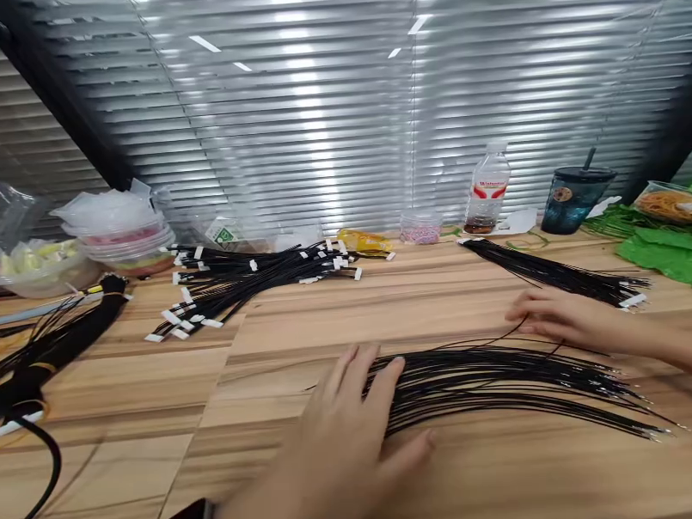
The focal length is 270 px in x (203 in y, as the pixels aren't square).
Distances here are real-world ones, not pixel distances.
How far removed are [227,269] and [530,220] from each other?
614 millimetres

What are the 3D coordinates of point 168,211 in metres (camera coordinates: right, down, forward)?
(-0.330, -0.120, 0.522)

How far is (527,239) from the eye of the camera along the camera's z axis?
505mm

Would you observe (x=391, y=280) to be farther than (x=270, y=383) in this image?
Yes

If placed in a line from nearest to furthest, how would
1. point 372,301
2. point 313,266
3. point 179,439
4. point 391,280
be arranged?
point 179,439 → point 372,301 → point 391,280 → point 313,266

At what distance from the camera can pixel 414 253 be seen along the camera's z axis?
19.82 inches

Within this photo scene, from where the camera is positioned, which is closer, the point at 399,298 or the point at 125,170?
the point at 399,298

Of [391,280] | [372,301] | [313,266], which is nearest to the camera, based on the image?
[372,301]

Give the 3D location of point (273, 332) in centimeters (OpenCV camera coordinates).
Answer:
(-8.9, 12.2, 34.8)

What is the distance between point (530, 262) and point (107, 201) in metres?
0.699

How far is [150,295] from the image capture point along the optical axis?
18.25 inches

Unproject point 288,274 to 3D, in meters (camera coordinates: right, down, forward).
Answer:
(-0.095, 0.034, 0.460)

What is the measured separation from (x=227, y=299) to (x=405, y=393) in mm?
302

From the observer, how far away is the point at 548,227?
52.9cm

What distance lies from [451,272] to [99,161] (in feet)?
2.105

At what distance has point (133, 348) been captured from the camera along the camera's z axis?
1.182 ft

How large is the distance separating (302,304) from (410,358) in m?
0.175

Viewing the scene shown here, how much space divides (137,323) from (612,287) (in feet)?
2.183

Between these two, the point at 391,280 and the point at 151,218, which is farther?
the point at 151,218

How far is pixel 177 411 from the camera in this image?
0.903 ft

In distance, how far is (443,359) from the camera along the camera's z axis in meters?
0.282

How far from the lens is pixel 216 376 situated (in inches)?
11.97

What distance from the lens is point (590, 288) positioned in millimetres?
352
